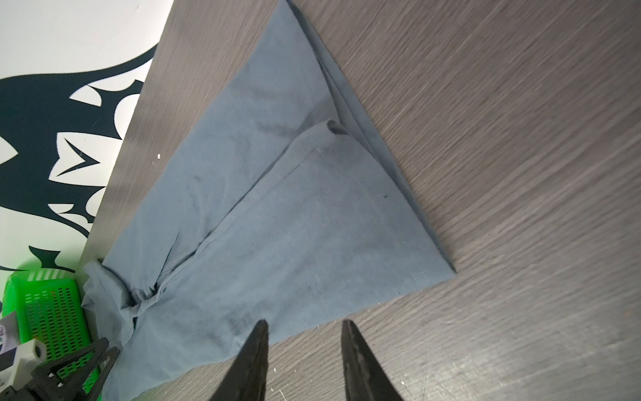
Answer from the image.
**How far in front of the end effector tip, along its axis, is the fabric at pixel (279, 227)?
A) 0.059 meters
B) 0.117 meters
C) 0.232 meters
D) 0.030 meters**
B)

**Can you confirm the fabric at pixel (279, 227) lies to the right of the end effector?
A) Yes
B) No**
B)

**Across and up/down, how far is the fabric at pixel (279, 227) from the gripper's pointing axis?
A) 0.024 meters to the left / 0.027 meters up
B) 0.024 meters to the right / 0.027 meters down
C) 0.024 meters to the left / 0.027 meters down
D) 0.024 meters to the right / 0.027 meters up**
C)

